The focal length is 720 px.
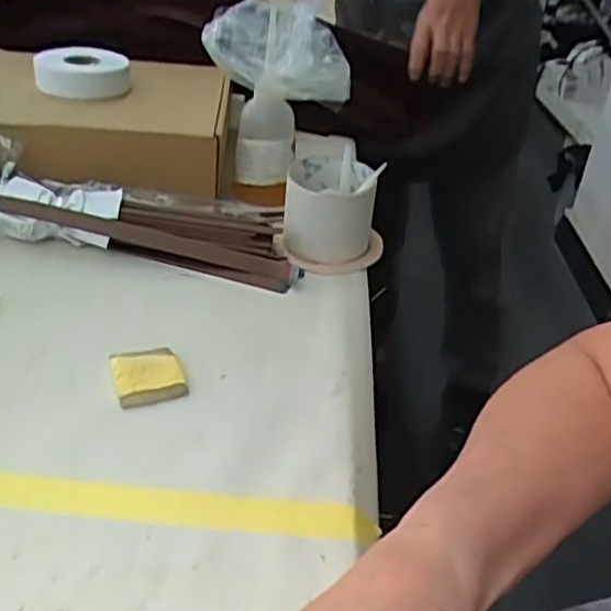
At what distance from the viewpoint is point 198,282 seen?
0.609 m

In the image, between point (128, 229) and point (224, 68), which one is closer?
point (128, 229)

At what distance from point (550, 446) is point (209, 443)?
21.2cm

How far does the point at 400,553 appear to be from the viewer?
0.241 meters

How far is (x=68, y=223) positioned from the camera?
61.9cm

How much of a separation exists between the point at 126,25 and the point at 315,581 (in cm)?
79.5

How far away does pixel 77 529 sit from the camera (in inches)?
15.15

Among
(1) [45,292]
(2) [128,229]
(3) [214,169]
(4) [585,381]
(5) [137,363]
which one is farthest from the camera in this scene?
(3) [214,169]

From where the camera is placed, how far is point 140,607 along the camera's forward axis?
347 millimetres

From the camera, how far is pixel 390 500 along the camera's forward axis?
182.2 centimetres

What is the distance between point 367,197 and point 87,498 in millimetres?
357

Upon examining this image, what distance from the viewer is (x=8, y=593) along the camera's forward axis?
34.8 centimetres

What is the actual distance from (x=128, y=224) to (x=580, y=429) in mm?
420

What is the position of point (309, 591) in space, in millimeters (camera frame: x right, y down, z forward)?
(2, 146, 362)

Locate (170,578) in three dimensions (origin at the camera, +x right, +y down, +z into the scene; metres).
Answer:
(-0.069, 0.139, 0.362)

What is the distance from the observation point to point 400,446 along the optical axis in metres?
1.870

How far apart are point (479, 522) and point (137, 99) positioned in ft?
2.156

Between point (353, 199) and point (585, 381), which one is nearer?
point (585, 381)

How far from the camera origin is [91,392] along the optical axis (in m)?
0.480

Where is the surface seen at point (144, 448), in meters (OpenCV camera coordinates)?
(-0.099, 0.089, 0.439)

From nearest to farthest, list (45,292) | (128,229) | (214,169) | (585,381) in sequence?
(585,381) < (45,292) < (128,229) < (214,169)

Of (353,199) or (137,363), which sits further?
(353,199)

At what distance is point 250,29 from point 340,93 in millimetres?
105
